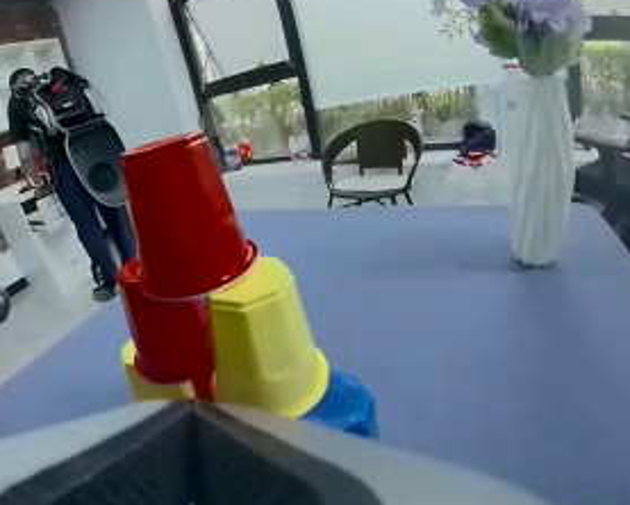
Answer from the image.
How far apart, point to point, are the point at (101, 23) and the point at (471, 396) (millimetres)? about 3318 mm
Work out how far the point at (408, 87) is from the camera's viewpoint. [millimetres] about 2206 mm
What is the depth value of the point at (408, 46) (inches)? about 81.6 in
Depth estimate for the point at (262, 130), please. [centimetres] about 267.7 cm
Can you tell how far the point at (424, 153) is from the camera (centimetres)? about 230.7 cm
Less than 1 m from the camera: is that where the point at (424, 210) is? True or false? true
